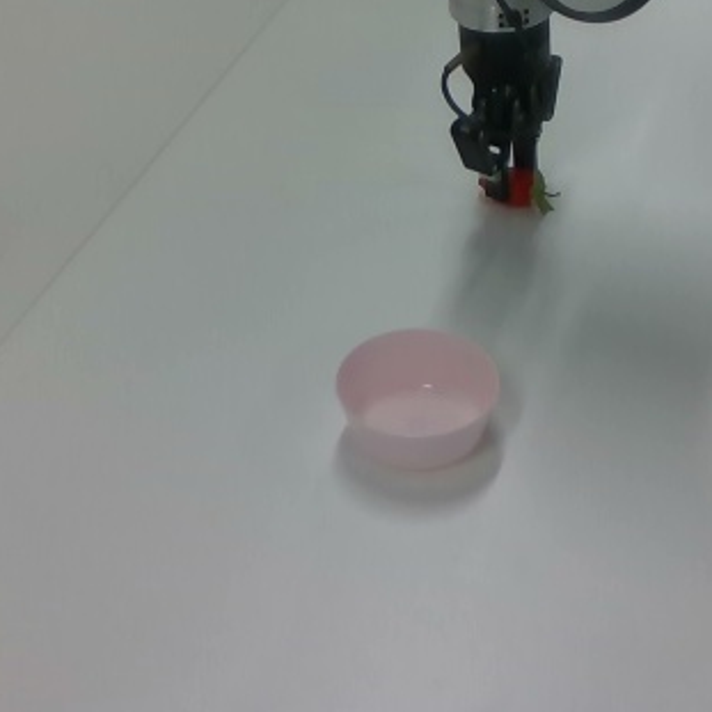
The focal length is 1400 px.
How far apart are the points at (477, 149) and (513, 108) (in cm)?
4.7
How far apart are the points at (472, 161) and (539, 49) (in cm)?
11.6
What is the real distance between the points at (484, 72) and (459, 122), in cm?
4.6
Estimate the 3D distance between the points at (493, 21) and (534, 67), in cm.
6.2
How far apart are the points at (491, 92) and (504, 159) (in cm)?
7.2
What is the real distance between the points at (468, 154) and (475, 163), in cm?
1.7
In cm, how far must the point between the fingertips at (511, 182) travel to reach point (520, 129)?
4.8
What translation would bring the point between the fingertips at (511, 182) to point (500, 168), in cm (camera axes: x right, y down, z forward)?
-1.7, -1.0, -5.2
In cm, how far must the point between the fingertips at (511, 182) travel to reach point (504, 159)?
5.6
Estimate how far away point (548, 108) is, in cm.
122.7
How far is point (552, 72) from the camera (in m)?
1.212
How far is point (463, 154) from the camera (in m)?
1.176
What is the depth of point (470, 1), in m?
1.092
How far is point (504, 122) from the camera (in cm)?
117.5
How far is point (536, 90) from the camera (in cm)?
118.3
